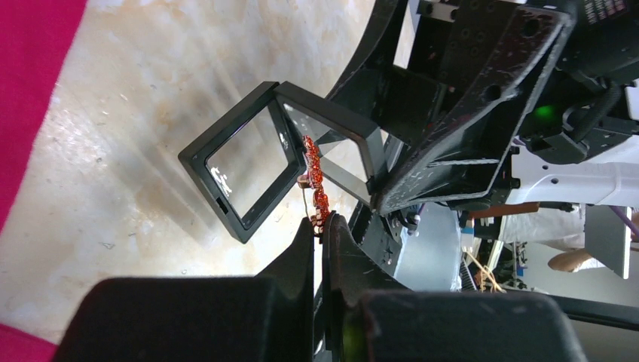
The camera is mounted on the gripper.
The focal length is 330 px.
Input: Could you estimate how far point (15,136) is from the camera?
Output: That's 12 centimetres.
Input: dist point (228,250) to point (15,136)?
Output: They're about 13 centimetres apart.
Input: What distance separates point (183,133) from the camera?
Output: Close to 19 centimetres.
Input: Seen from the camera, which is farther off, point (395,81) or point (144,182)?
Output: Point (395,81) is further.
